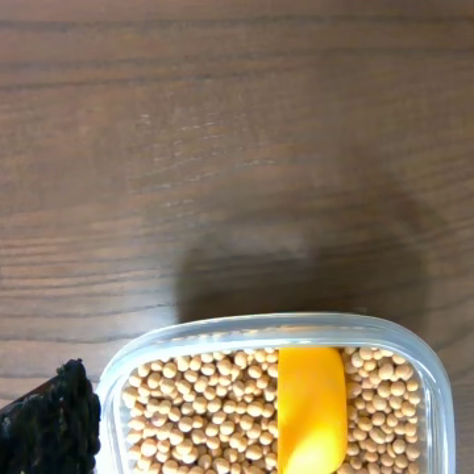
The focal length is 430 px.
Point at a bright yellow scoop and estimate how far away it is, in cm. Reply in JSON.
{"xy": [312, 382], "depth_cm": 18.8}
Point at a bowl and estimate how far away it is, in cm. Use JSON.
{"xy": [289, 329], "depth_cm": 18.4}
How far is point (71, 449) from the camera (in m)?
0.09
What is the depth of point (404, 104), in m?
0.23
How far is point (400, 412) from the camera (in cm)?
20.0
